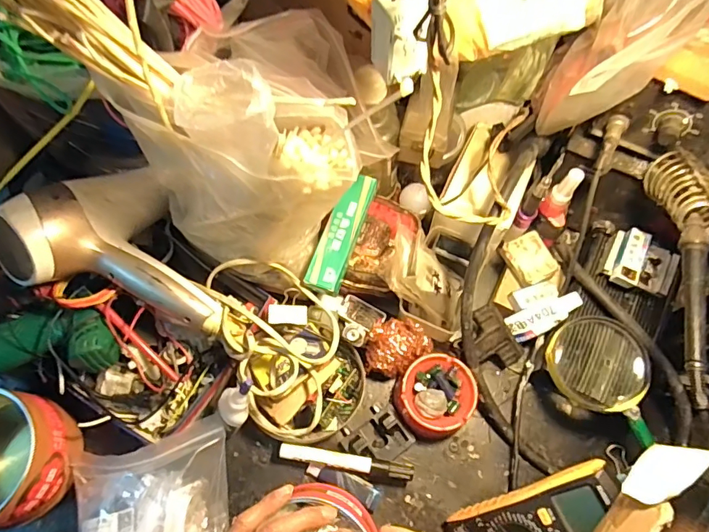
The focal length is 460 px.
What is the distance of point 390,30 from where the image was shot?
32.0 centimetres

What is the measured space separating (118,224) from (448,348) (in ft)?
1.26

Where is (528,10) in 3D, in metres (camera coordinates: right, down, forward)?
(0.128, -0.188, 0.342)

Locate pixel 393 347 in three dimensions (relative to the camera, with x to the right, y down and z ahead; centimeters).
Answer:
(4.2, 8.7, 49.8)

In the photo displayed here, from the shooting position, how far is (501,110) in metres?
0.53

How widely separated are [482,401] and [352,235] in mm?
228

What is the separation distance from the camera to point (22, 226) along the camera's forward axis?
1.287 ft

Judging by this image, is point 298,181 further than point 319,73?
No

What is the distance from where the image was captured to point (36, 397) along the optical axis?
0.47 meters

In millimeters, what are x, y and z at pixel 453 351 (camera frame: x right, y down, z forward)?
(117, 100, 546)

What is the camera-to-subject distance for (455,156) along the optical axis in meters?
0.55

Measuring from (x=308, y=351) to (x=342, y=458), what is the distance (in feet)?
0.39

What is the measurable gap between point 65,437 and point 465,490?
0.42m

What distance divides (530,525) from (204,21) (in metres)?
0.52

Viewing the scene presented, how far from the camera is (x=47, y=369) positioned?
0.49m

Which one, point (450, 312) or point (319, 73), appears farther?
point (450, 312)

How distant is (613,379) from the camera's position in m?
0.47

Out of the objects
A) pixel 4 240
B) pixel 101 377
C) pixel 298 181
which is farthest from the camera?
pixel 101 377

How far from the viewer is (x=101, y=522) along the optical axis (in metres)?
0.43

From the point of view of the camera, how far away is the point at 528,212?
19.92 inches

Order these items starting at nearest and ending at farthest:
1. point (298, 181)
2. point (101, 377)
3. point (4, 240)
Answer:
point (298, 181) → point (4, 240) → point (101, 377)

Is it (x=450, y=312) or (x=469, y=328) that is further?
(x=450, y=312)

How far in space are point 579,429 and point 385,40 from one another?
0.45 metres
